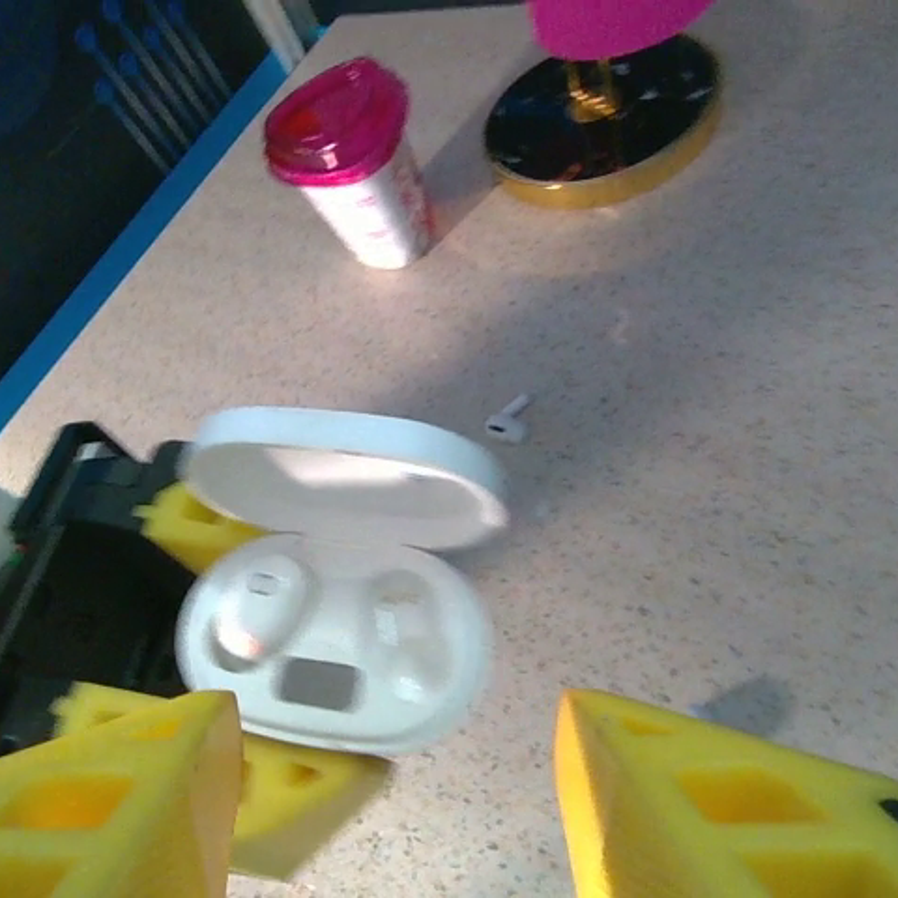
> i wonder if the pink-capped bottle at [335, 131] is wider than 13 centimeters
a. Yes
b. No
b.
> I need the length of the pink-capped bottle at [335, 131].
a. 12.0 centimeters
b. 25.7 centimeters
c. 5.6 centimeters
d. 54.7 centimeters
a.
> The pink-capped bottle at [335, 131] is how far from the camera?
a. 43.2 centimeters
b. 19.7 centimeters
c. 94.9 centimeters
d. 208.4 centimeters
a.
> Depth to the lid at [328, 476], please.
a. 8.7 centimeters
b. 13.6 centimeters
b.
